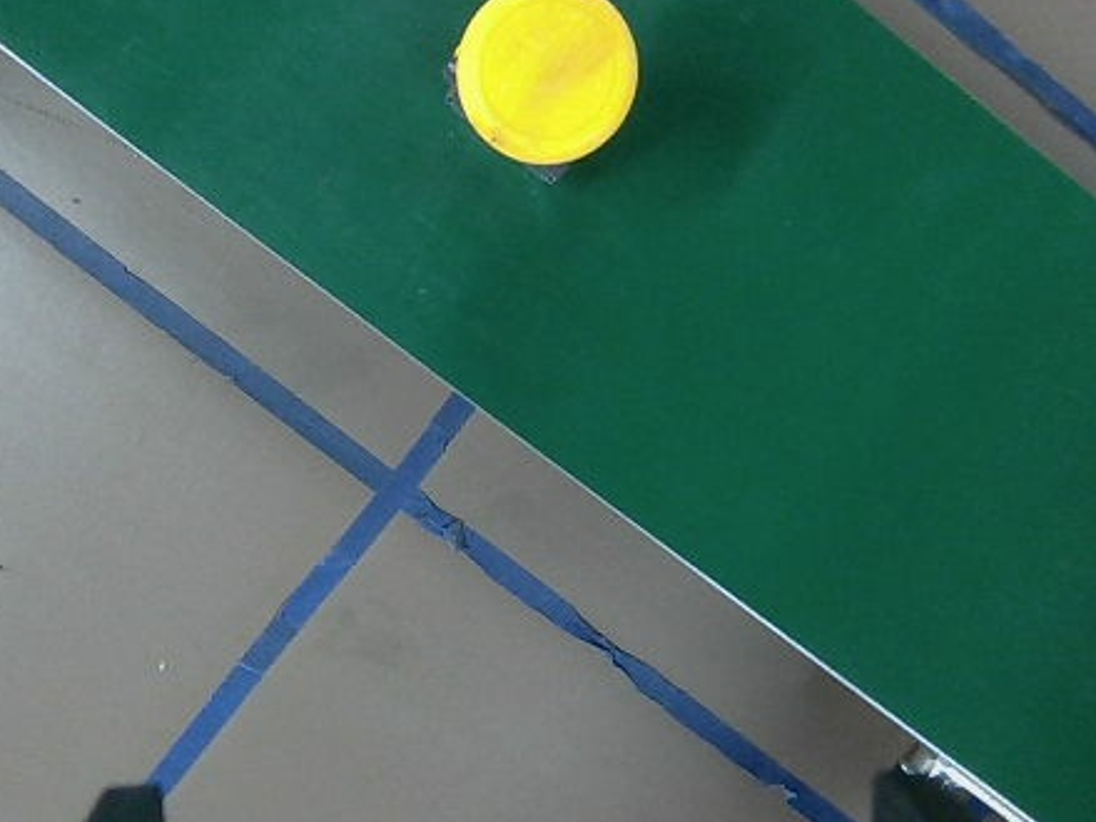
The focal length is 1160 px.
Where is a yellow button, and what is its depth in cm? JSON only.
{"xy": [546, 70], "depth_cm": 27.8}
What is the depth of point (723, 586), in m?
0.336
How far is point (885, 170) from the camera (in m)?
0.318
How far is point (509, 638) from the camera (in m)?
0.416
